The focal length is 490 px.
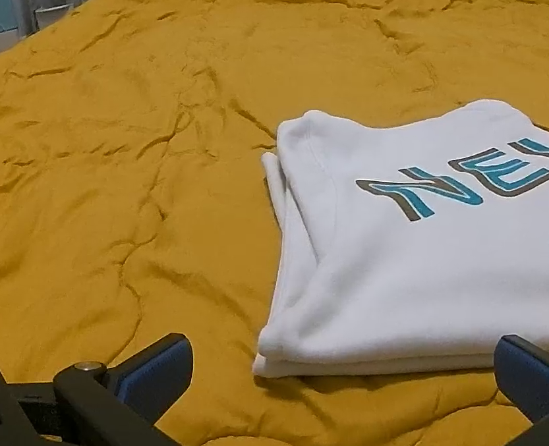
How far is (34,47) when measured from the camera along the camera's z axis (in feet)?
2.632

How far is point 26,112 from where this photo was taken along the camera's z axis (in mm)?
566

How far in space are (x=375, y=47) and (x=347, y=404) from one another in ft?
2.051

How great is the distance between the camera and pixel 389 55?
681mm

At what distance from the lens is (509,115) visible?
414mm

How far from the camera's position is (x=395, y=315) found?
228 millimetres

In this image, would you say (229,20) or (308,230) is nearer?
(308,230)

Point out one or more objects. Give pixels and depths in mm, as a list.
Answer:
- mustard-yellow quilt (110, 125): 513 mm
- white T-shirt (439, 244): 267 mm

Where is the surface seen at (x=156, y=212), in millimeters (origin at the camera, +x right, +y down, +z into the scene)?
(-89, -8, 363)

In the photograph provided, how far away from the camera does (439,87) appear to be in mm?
575

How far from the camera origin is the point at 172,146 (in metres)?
0.476

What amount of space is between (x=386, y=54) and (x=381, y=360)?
57.8 centimetres

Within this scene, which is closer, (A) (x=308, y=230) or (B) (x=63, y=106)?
(A) (x=308, y=230)

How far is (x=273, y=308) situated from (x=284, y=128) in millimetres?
181

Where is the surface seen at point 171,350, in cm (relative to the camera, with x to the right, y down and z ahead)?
(-2.8, 3.3, 12.6)

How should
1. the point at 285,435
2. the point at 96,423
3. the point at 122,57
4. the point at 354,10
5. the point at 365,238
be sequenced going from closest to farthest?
the point at 96,423
the point at 285,435
the point at 365,238
the point at 122,57
the point at 354,10

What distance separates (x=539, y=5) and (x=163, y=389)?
1.323 meters

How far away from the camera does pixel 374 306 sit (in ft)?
0.770
